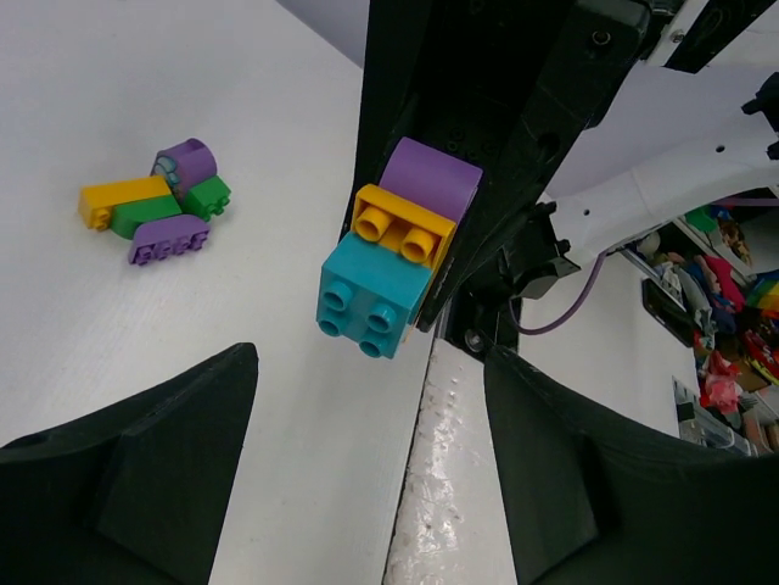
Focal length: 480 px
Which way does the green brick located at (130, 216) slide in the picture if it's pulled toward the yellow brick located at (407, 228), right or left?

Right.

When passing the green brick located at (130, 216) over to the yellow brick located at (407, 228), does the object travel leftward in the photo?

No.

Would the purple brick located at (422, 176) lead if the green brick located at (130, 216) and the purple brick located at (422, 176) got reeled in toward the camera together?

Yes.

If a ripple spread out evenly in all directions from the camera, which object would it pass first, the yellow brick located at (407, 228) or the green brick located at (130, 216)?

The yellow brick.

